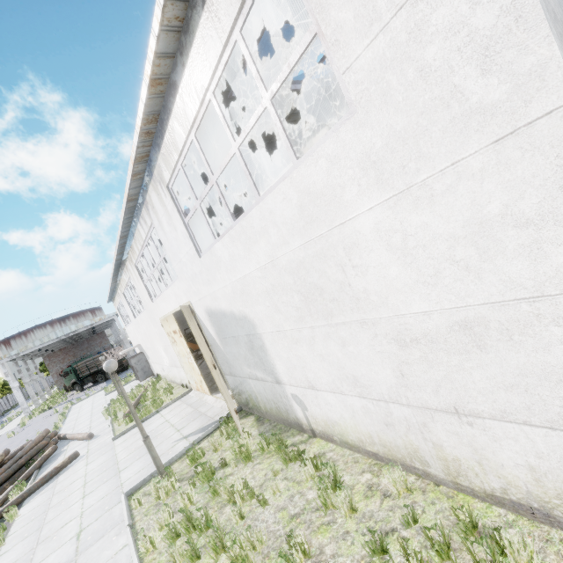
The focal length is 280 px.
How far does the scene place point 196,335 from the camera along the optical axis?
7.48m

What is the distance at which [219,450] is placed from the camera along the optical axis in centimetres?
756

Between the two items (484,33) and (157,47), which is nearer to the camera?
(484,33)

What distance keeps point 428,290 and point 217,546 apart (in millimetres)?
5115

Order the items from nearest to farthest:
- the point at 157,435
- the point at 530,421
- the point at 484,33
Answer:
the point at 484,33
the point at 530,421
the point at 157,435

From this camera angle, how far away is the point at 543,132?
6.63 feet

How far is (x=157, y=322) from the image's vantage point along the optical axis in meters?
15.0

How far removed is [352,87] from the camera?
2910 millimetres

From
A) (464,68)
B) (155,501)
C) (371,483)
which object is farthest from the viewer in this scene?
(155,501)

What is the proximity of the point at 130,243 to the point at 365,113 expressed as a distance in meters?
12.6

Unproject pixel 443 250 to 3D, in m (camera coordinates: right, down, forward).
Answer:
(1.63, -0.31, 2.82)

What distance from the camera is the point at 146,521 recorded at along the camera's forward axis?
6.10 m

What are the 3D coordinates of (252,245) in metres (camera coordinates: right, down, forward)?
(-0.57, -0.68, 5.41)

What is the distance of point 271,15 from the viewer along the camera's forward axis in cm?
531

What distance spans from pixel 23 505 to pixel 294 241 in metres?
13.6

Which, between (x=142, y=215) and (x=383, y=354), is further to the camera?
(x=142, y=215)

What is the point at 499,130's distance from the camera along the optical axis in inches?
86.3

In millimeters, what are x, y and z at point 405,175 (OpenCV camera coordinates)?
(1246, -1069, 2838)

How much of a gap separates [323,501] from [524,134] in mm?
5319

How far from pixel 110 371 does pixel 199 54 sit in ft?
22.7

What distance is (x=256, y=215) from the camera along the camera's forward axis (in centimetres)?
494

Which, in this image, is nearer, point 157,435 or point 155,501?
point 155,501

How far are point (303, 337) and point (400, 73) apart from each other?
13.2ft
